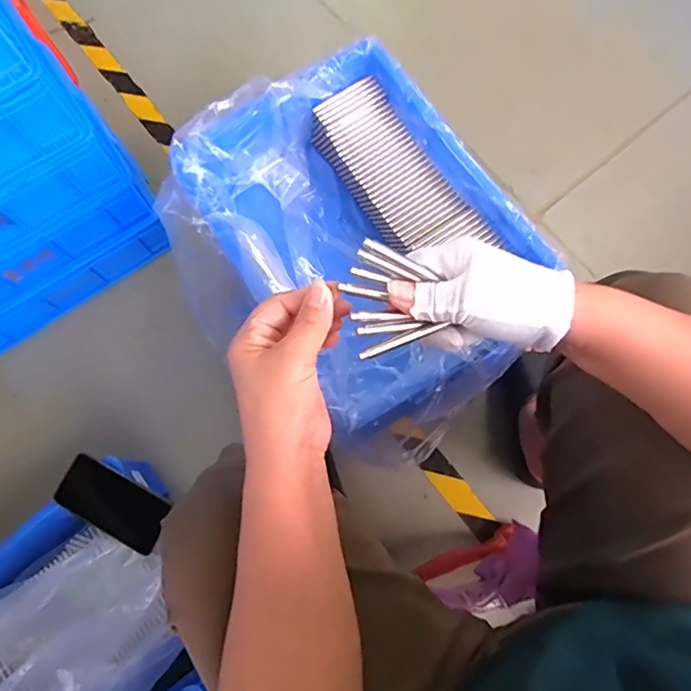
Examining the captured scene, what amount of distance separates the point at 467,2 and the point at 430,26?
117 millimetres

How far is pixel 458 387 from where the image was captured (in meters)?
0.56

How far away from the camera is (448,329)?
35.1 cm

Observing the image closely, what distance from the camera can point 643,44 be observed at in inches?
43.08

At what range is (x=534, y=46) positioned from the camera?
4.117 feet

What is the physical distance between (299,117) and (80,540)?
655mm

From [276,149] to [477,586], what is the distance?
1.972ft

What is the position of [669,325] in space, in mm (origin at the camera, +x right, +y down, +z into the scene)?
(206, -13, 328)

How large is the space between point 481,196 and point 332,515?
1.392ft

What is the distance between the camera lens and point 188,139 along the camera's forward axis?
23.58 inches

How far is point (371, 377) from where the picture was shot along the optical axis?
63.3 cm

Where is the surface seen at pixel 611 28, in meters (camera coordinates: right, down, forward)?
(0.582, -0.691, 1.122)

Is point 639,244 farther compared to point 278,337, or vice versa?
point 639,244

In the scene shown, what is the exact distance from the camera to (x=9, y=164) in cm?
61.4

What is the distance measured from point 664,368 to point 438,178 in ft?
1.27

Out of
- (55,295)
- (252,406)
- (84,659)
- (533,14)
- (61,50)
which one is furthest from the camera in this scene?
(533,14)

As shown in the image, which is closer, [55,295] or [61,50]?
[55,295]

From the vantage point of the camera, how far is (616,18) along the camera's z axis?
110.3 centimetres

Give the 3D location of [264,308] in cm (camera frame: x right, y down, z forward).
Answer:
(-5.5, -2.5, 34.7)

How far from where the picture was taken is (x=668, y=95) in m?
1.11

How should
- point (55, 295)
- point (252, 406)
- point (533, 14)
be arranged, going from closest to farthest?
point (252, 406) < point (55, 295) < point (533, 14)

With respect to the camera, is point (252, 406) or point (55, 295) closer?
point (252, 406)

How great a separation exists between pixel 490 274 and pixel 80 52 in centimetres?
106.8
